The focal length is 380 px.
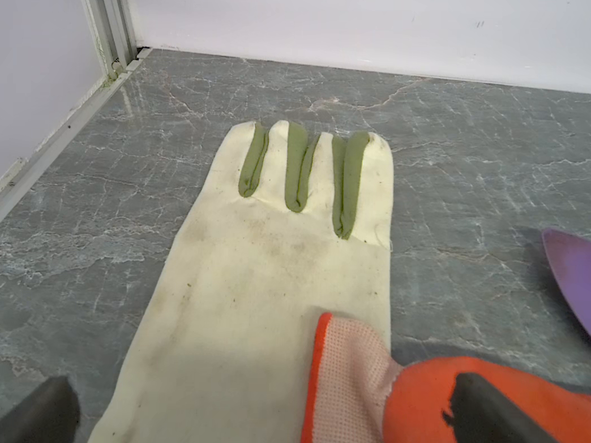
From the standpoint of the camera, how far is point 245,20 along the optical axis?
40.8cm

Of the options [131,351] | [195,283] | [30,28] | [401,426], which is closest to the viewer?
[401,426]

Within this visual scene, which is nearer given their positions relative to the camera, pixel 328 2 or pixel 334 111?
pixel 334 111

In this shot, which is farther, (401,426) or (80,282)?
(80,282)

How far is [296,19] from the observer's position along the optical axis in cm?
40.3

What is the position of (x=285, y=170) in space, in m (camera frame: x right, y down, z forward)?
(-0.008, -0.036, 0.277)

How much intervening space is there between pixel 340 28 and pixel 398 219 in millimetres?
235

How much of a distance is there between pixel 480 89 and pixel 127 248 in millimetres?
352

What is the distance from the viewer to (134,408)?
0.573 feet

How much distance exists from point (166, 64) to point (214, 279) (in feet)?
0.915

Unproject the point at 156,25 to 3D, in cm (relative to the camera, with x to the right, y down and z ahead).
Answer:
(-16.6, -21.9, 42.3)

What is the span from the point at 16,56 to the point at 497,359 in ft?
1.323

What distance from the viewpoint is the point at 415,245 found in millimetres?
259

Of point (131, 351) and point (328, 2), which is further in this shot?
point (328, 2)

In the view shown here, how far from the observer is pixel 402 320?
0.736 feet

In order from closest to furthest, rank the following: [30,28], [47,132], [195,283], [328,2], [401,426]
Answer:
[401,426] → [195,283] → [30,28] → [47,132] → [328,2]

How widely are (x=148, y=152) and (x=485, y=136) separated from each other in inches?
11.16

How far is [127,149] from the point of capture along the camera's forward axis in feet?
0.993

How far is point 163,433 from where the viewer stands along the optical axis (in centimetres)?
17.1

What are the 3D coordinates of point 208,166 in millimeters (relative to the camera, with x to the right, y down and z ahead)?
(-69, -41, 295)

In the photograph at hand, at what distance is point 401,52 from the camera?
41.4 centimetres

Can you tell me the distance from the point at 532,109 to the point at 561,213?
0.419 ft

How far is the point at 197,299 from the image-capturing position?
0.684ft
